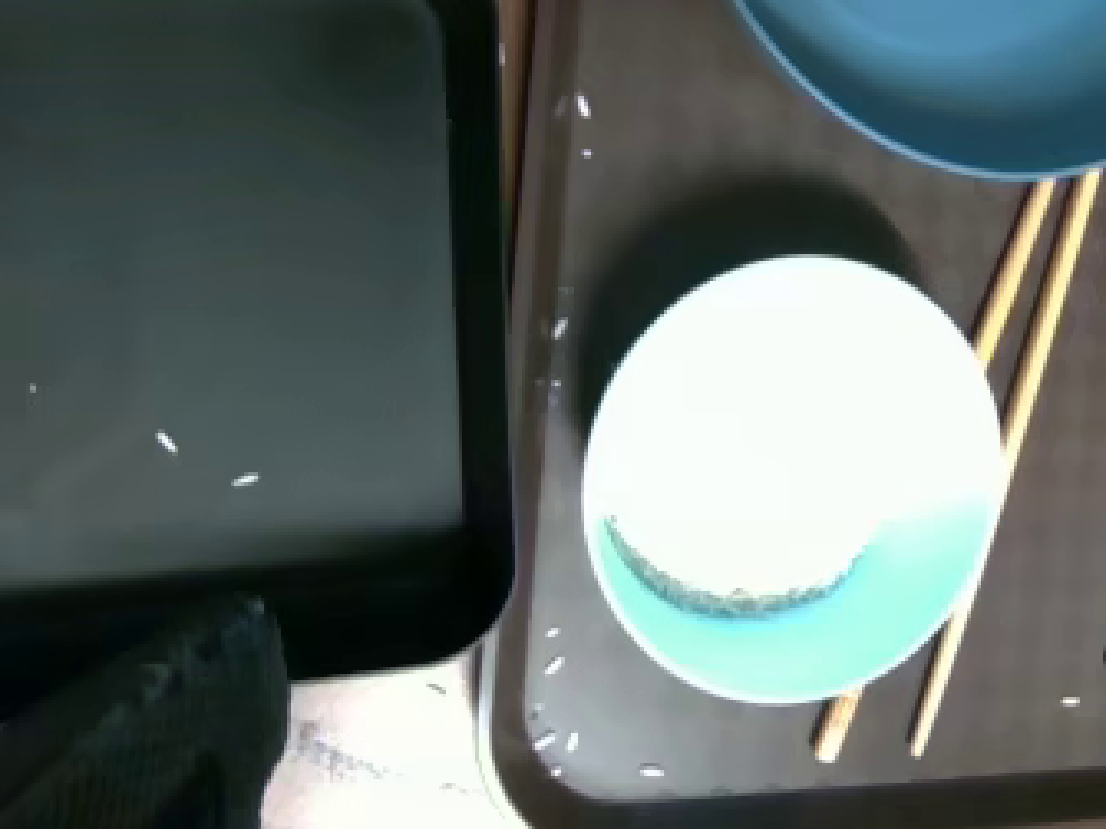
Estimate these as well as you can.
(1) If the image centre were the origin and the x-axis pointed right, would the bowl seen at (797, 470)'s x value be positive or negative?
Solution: positive
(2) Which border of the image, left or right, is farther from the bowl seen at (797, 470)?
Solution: left
